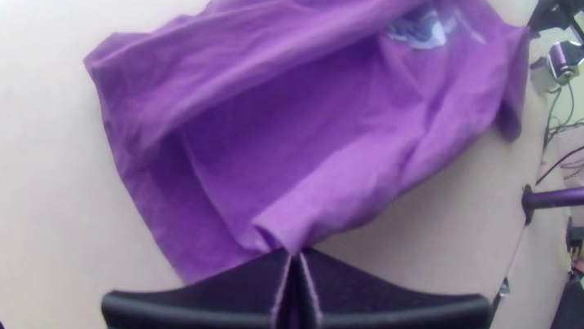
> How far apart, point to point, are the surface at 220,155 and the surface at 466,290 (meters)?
0.315 meters
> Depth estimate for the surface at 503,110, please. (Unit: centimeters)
32.3 centimeters
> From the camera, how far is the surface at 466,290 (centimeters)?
26.8 centimeters
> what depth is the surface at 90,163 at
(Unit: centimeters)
17.5 centimeters
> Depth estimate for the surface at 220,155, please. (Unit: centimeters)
21.1 centimeters
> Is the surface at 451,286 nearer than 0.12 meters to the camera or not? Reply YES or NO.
NO
